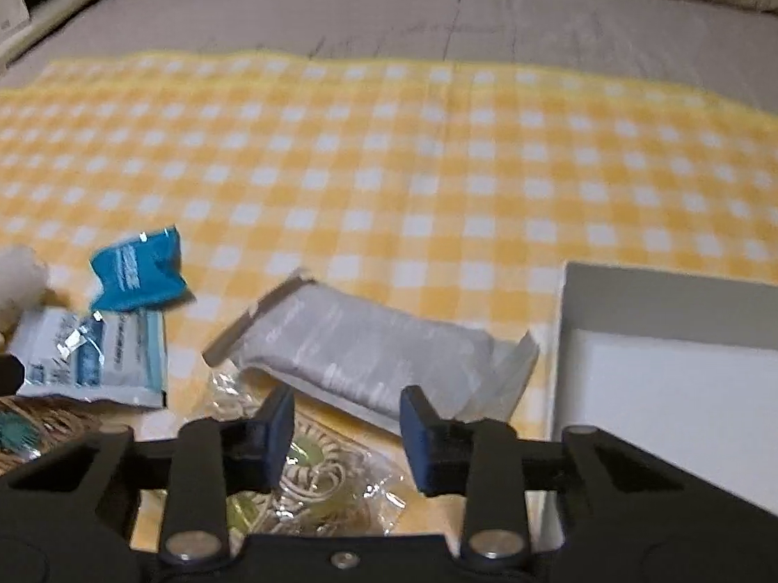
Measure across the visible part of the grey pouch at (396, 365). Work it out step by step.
Actual size ≈ 14.4 cm
Opposite edges: (235, 322), (518, 399)
Apparent size = √((518 − 235)² + (399 − 322)²) = 293 px
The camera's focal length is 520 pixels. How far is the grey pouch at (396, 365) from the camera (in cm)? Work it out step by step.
Depth = focal length × actual size ÷ apparent size = 520 × 14.4 ÷ 293 = 25.6 cm
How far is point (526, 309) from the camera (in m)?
0.269
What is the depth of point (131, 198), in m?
0.367
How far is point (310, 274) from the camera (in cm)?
30.7
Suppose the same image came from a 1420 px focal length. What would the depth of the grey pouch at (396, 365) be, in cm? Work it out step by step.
Depth = focal length × actual size ÷ apparent size = 1420 × 14.4 ÷ 293 = 69.8 cm
